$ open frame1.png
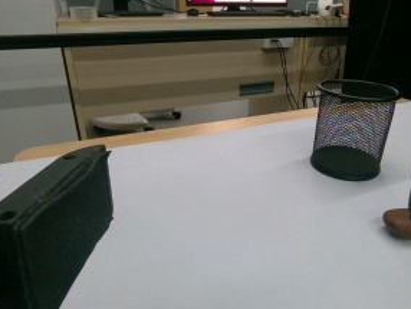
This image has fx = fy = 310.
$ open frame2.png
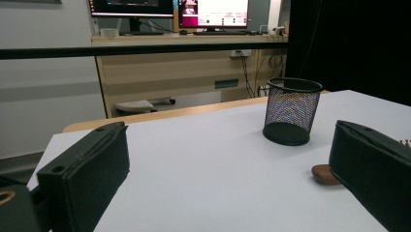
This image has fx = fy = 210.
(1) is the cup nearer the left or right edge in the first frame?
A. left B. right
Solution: B
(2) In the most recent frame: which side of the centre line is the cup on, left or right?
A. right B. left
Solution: A
